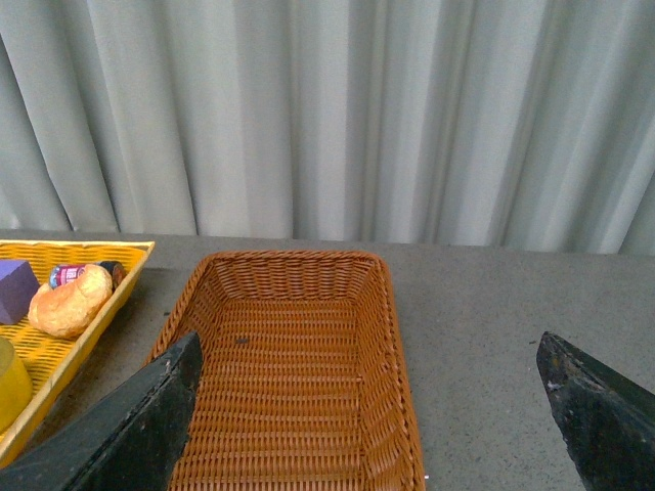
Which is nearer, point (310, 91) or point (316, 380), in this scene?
point (316, 380)

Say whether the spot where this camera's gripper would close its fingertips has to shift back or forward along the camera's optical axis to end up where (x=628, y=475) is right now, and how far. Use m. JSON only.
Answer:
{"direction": "back", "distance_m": 0.026}

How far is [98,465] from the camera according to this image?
6.5 centimetres

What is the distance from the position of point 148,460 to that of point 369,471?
0.303 m

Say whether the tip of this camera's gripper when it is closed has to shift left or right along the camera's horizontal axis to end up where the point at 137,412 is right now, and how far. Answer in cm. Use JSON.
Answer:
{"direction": "left", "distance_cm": 4.3}

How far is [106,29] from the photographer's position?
0.533 metres

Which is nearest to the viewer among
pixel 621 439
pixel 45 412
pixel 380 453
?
pixel 621 439

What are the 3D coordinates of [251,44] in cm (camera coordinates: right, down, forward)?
(-10.5, -28.2, 55.4)

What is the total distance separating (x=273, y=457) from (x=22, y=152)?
2.073ft

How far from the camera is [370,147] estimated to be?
668 millimetres

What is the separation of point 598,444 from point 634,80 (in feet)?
2.247

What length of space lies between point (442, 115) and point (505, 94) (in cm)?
9.2

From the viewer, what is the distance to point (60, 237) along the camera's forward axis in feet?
2.348

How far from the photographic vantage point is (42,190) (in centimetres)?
68.9

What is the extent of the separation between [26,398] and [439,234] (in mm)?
636

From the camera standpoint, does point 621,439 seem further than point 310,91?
No

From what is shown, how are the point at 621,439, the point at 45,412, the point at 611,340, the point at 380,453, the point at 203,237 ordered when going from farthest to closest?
the point at 203,237 → the point at 611,340 → the point at 45,412 → the point at 380,453 → the point at 621,439

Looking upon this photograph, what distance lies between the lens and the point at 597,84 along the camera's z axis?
22.07 inches

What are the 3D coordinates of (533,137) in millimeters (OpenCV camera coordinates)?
(329, -181, 648)

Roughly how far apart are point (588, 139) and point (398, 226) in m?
0.314

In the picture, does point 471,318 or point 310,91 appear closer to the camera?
point 471,318

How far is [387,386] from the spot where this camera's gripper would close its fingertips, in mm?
295

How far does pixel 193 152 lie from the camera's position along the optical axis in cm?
66.7

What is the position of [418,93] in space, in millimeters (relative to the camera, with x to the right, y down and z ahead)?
(132, -231, 596)

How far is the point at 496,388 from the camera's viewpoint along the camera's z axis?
436mm

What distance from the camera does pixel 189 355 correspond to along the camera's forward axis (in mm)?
94

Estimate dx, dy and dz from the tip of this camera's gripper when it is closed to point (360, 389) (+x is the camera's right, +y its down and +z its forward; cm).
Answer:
(2.6, 11.9, 31.5)
